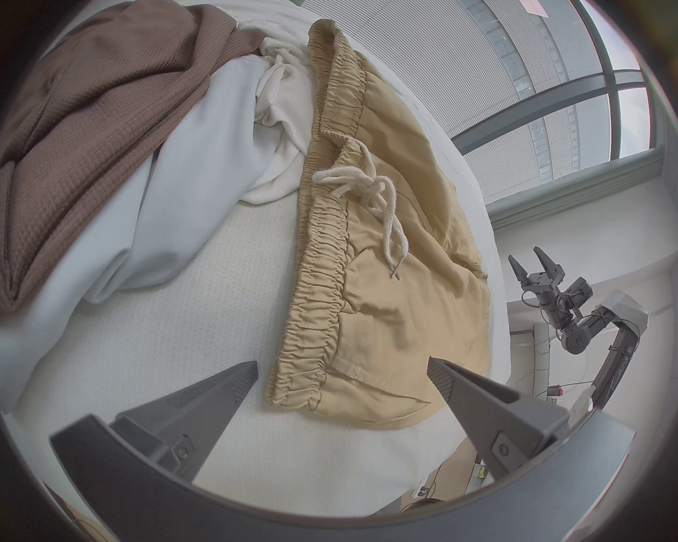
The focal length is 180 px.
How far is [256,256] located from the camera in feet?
0.334

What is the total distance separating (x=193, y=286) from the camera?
77 mm

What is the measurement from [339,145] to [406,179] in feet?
0.241

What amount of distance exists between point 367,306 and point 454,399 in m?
0.076

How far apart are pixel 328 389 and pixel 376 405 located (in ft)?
0.150

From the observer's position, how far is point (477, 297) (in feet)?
0.903

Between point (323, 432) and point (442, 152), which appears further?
point (442, 152)

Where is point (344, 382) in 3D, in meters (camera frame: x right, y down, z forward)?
(0.004, 0.069, 0.102)

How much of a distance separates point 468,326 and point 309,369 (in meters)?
0.294

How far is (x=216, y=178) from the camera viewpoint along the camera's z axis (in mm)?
80

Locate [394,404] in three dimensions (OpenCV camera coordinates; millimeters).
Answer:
(45, 108, 124)

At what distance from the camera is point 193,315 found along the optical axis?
7.4cm

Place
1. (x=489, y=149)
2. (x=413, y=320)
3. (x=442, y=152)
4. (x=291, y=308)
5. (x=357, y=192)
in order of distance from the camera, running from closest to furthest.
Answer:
(x=291, y=308)
(x=357, y=192)
(x=413, y=320)
(x=442, y=152)
(x=489, y=149)

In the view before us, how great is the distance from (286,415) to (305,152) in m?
0.174

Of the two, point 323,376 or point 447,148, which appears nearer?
point 323,376

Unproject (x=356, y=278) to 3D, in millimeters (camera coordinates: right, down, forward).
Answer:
(12, 5, 124)

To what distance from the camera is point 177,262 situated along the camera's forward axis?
6.9cm

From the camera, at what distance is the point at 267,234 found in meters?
0.109

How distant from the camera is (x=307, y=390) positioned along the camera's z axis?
0.089 m

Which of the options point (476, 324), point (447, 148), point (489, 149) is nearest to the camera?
point (476, 324)

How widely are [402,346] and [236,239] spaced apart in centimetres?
15.3

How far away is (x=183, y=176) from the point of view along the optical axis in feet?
0.211

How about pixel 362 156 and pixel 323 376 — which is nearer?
pixel 323 376
